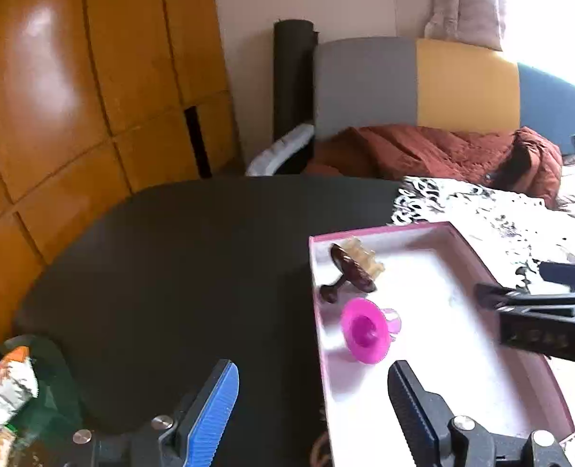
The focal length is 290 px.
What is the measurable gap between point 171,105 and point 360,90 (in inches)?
27.59

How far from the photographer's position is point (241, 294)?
1.102 ft

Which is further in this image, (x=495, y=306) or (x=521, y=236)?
(x=521, y=236)

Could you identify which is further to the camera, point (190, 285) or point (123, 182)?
point (123, 182)

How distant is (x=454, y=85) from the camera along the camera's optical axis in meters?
0.798

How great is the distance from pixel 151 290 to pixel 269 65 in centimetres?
126.8

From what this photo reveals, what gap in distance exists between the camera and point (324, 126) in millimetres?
1046

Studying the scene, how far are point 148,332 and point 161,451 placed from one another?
29.0 centimetres

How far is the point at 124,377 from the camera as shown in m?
0.256

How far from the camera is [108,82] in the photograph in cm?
70.9

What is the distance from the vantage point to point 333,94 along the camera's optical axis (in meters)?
0.993

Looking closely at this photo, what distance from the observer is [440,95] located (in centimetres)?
83.1

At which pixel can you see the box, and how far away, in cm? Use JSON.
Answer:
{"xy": [419, 334], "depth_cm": 24.2}

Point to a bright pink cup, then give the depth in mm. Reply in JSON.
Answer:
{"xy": [366, 329], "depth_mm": 225}

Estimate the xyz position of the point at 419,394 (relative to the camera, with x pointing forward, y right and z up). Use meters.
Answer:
(0.079, 0.043, -0.052)

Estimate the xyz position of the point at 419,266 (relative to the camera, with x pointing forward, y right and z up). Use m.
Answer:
(0.321, 0.156, -0.036)

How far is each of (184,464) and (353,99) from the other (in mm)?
1096

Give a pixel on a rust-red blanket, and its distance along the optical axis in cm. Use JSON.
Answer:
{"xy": [438, 149], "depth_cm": 74.8}

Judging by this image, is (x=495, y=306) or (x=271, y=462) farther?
(x=271, y=462)

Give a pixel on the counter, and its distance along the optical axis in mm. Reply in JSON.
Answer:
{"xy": [166, 277], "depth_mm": 388}

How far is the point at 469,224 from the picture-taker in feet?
1.255

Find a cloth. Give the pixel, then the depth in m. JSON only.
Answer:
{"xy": [500, 219], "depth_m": 0.393}
